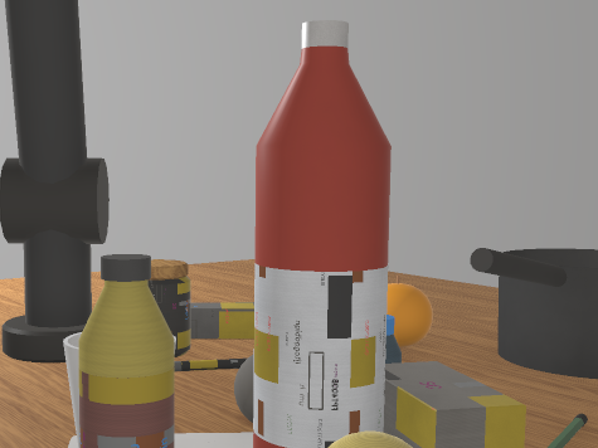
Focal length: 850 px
The camera sees the pencil near (562, 439) at a depth of 67.6 centimeters.
The range from the camera to the pot near (592, 311) is 89.8 centimeters.
The point at (350, 151) sits 52.4 centimeters from the camera.
Measured from the camera, the bottle near (319, 268) is 52.6 centimeters away.
